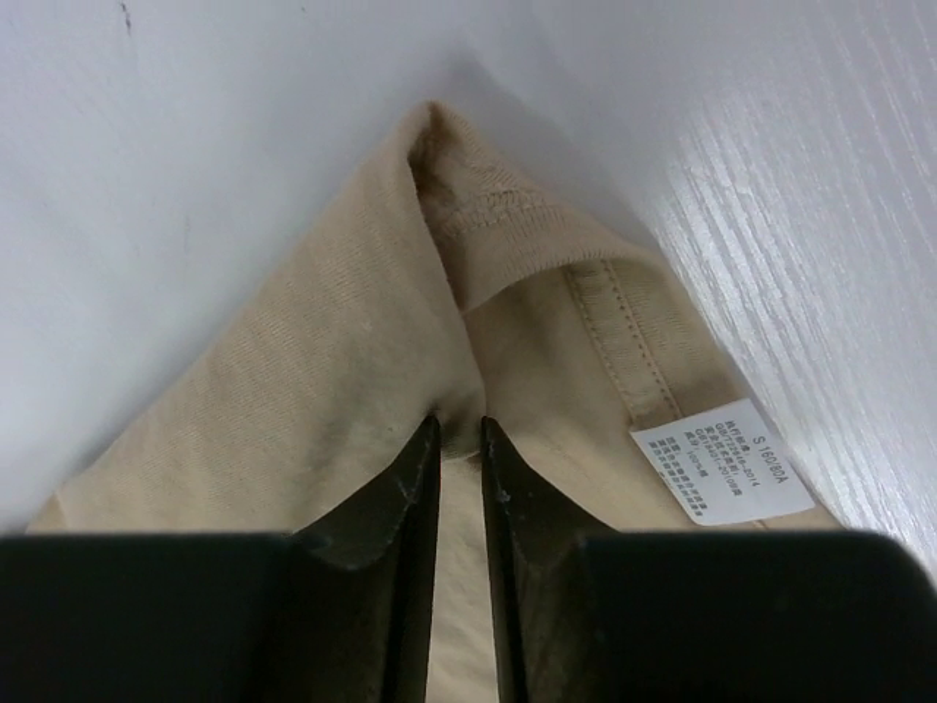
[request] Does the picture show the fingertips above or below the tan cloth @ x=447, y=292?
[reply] below
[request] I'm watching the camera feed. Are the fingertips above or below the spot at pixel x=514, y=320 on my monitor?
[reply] below
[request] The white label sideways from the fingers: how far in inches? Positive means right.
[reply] +2.5
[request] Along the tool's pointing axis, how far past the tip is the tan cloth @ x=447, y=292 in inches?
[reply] 0.5
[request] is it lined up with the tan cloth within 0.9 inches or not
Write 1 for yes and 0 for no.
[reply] 0
